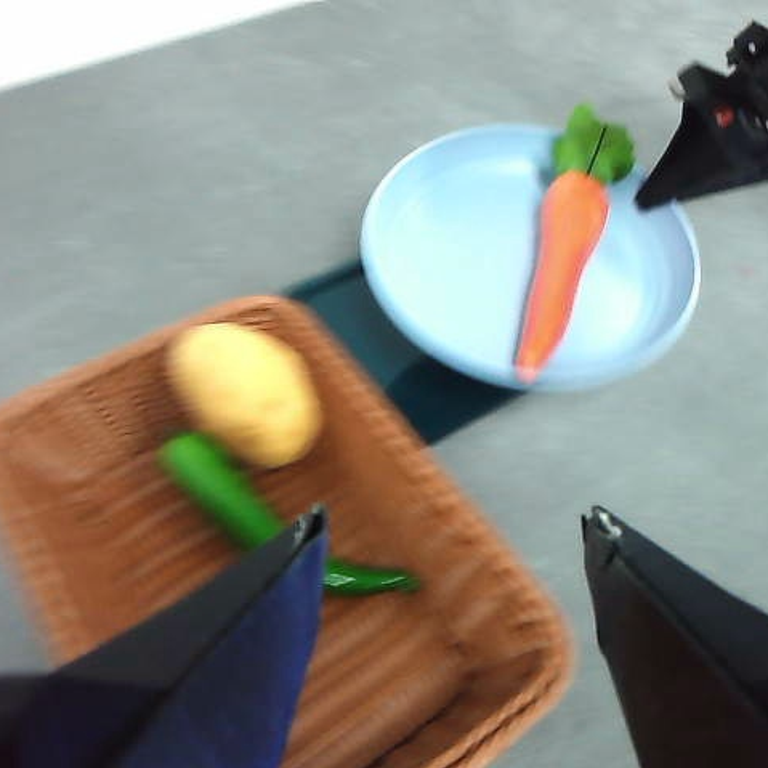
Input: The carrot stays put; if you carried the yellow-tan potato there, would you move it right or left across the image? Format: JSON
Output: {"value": "right"}
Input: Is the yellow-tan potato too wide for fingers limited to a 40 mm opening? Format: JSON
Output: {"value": true}
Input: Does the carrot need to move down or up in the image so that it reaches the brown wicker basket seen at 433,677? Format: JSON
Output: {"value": "down"}
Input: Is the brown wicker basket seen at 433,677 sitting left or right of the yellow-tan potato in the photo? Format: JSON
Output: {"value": "right"}
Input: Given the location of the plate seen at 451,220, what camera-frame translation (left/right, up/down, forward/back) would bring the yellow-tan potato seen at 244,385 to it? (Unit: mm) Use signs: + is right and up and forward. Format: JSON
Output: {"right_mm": 113, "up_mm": 131, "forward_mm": 173}
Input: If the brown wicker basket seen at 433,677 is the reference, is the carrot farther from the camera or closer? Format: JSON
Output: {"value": "farther"}
